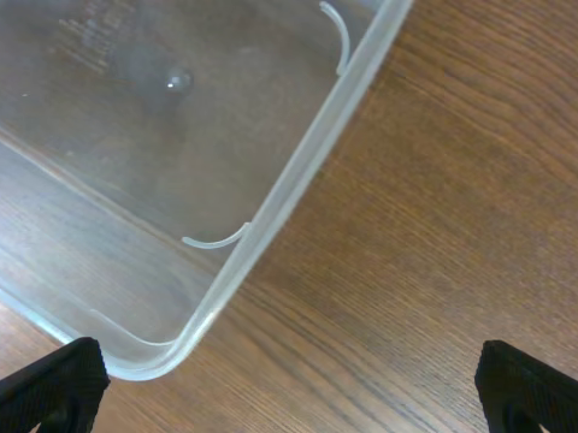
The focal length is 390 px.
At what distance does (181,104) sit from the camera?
0.21 metres

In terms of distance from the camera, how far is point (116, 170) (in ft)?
0.72

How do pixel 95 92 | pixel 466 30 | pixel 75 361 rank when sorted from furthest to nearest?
pixel 95 92 → pixel 466 30 → pixel 75 361

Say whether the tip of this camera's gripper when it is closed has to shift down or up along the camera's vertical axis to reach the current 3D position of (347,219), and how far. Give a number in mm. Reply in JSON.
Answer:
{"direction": "up", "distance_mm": 33}

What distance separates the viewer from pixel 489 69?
19.6 centimetres

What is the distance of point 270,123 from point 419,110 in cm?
7.8

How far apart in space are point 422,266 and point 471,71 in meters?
0.10

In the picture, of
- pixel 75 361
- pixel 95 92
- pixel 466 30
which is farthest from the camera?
pixel 95 92

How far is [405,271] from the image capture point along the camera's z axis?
20.3 cm

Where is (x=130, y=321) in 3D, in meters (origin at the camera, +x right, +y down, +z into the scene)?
(-0.091, 0.060, 0.222)

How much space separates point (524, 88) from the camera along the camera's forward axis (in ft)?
0.64

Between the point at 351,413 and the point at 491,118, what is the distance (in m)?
0.17

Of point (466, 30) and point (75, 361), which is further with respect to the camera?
point (466, 30)

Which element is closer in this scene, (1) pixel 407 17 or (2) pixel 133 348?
(1) pixel 407 17

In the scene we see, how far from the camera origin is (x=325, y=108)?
0.21 m

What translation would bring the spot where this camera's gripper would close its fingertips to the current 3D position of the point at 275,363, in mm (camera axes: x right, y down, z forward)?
(-7, 46, 118)

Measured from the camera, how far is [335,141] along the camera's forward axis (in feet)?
0.68

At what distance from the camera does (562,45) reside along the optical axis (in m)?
0.19

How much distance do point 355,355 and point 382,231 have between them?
0.221 ft

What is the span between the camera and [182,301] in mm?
218

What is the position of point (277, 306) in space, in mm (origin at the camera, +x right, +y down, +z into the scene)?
(-6, 49, 212)

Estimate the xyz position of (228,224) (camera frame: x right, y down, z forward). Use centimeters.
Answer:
(-3.3, 0.4, 21.4)

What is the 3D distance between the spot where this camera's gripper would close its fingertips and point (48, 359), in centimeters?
5.1

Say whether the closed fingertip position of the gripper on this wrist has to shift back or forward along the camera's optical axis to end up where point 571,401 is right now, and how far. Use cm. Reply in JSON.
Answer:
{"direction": "back", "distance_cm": 3.0}

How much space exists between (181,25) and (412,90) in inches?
5.14

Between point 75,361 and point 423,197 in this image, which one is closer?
point 75,361

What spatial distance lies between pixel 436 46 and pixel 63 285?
0.806 ft
